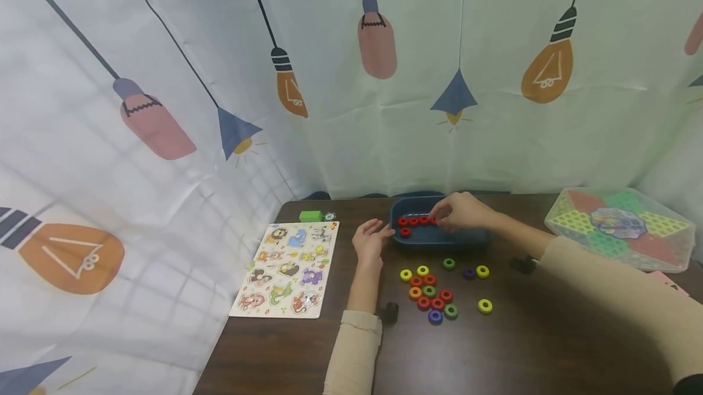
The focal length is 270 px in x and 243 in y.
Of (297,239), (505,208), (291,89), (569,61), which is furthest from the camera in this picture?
(505,208)

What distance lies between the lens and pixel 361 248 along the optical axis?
0.591 meters

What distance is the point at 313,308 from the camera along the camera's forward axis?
24.49 inches

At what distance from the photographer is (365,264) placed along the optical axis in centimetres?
55.5

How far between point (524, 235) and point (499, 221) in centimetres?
4.7

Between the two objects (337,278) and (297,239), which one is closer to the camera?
(337,278)

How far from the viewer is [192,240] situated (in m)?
0.571

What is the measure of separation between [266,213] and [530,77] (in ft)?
2.461

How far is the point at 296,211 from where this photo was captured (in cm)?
89.2

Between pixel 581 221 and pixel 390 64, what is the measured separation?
0.602 meters

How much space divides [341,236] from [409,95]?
1.447 ft

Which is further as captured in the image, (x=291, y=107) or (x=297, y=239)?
(x=297, y=239)

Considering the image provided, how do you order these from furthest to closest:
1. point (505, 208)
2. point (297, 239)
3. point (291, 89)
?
point (505, 208) → point (297, 239) → point (291, 89)

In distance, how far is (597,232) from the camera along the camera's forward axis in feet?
1.938

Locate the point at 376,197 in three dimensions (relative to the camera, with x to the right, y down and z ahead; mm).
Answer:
(82, 2, 897)

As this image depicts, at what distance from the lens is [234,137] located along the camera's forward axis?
2.222 ft

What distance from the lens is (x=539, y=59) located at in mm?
481

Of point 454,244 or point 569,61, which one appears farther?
point 454,244

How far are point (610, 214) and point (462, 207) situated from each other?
401 millimetres

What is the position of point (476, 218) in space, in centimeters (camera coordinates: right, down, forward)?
(23.8, 4.4, 50.4)

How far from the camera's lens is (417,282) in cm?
60.2

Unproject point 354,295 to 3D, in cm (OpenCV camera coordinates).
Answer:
(0.7, 21.4, 52.7)

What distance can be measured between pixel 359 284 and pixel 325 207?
1.318 feet
